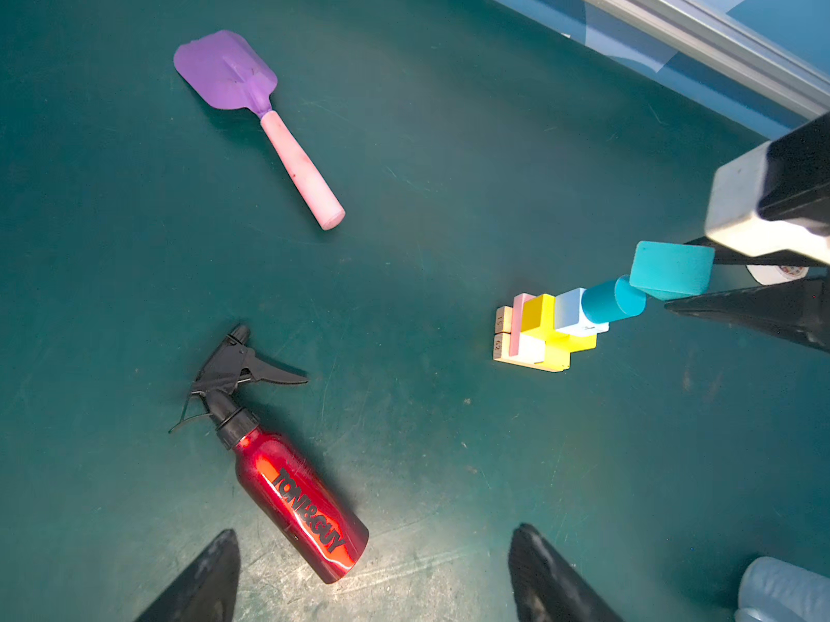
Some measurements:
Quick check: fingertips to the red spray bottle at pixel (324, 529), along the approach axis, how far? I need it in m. 0.108 meters
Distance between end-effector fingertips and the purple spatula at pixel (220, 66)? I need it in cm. 37.6 centimeters
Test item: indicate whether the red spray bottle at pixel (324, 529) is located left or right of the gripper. left
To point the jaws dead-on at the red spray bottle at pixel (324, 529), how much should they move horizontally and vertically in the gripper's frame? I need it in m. left: 0.033 meters / down: 0.134 meters
